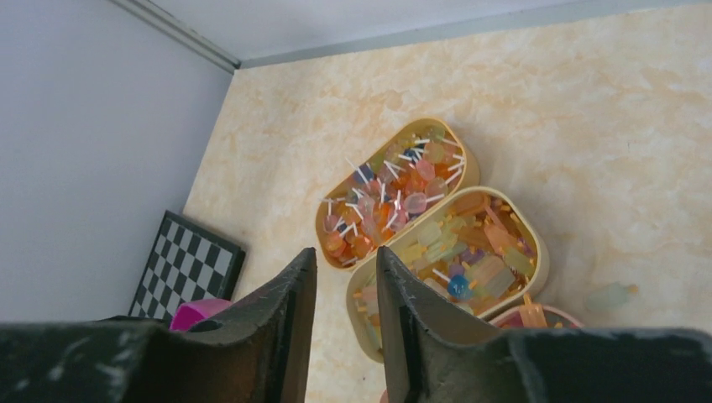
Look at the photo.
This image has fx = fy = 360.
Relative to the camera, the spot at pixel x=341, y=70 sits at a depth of 548 millimetres.
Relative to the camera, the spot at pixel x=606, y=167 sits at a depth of 293 millimetres.
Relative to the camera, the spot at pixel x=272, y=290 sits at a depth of 98 millimetres.
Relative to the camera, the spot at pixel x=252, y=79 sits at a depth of 722 millimetres.
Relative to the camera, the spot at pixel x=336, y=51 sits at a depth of 575 millimetres.
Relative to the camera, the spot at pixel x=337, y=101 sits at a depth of 533 millimetres.
